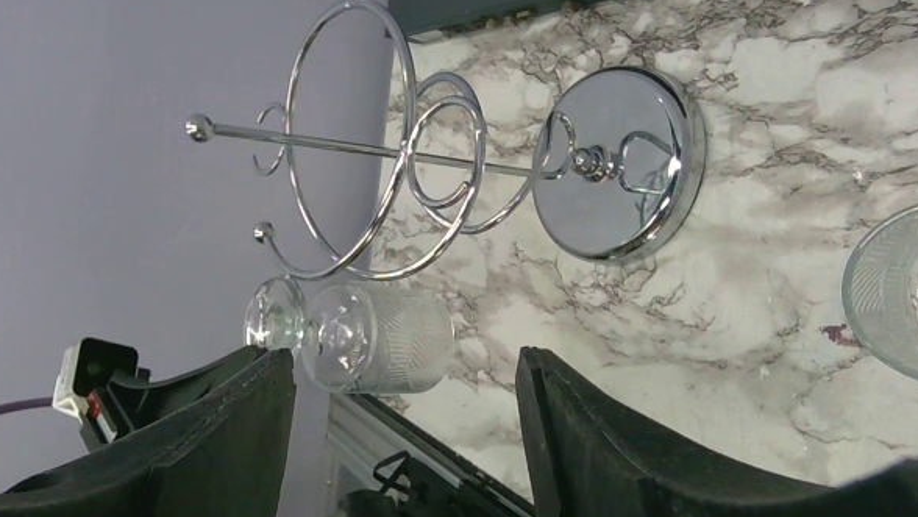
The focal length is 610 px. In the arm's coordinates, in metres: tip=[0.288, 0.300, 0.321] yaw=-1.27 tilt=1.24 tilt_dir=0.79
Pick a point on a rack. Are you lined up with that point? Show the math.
Rack: pixel (615, 164)
Spot straight below the gripper: (882, 352)
Gap right in the image: about -0.144 m
Gap up in the image: about 0.138 m
Image right, in the arm's axes = (cos(yaw), sin(yaw)) = (cos(-1.27), sin(-1.27)) = (0.296, -0.955)
Image up, in the arm's axes = (-sin(yaw), cos(yaw)) = (0.955, 0.296)
Move = gap right * image right + gap up * image up = -0.144 * (0.296, -0.955) + 0.138 * (0.955, 0.296) = (0.089, 0.178) m
Goal = tip + move = (0.288, 0.300) + (0.089, 0.178) = (0.377, 0.478) m
Distance to move = sqrt(0.089^2 + 0.178^2) = 0.199 m
Lined up (within 0.02 m)? 0.199 >= 0.02, so no
